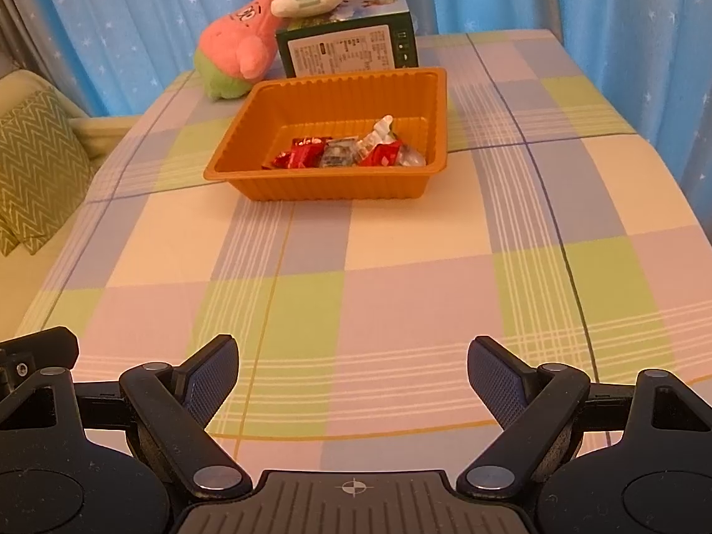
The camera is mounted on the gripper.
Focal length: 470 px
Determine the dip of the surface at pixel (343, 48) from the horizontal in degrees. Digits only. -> 86
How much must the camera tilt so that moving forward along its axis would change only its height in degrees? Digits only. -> 42
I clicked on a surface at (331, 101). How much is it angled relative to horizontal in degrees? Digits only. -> 80
